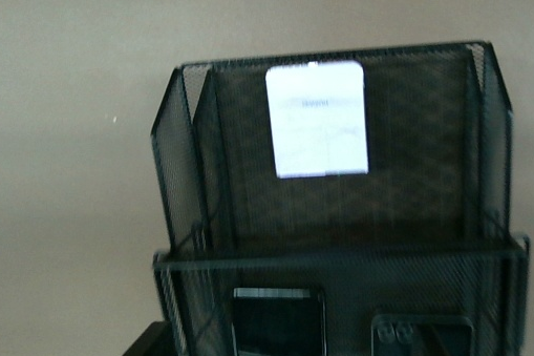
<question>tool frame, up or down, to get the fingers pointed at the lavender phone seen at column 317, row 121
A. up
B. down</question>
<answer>A. up</answer>
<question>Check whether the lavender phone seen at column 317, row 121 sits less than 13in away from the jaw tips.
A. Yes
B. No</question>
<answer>A. Yes</answer>
